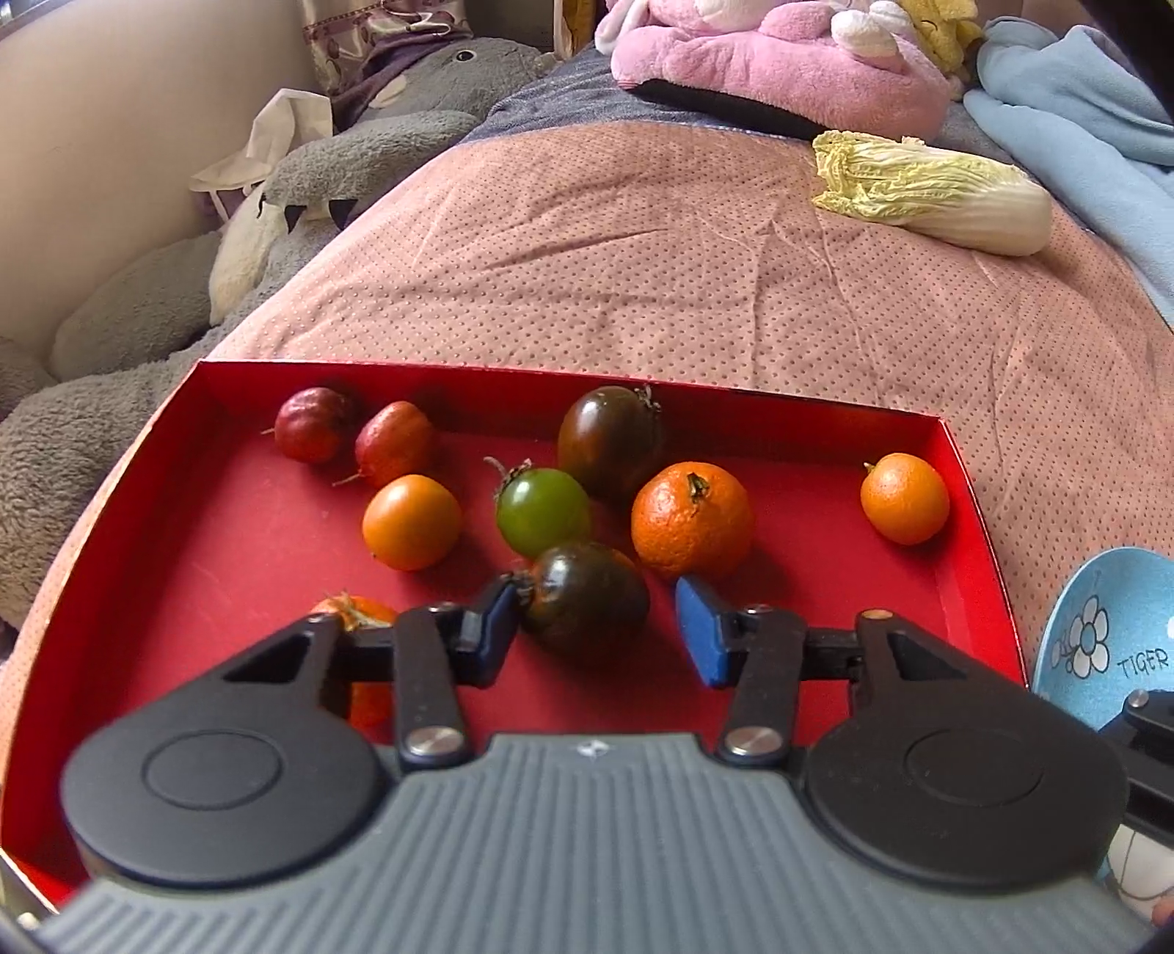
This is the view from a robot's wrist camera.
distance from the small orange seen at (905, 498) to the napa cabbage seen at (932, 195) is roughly 11.2 in
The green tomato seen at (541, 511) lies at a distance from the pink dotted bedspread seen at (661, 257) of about 7.6 in.
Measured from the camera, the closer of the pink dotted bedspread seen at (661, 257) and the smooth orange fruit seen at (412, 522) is the smooth orange fruit.
